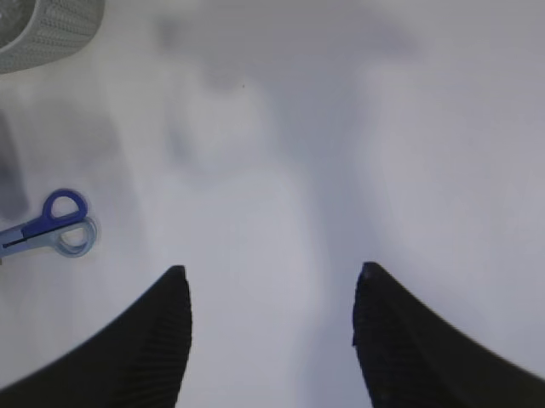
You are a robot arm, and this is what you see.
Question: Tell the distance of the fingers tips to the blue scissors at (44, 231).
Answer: 10.5 inches

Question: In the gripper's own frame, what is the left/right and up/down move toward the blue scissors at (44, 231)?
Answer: left: 6.7 inches and down: 3.6 inches

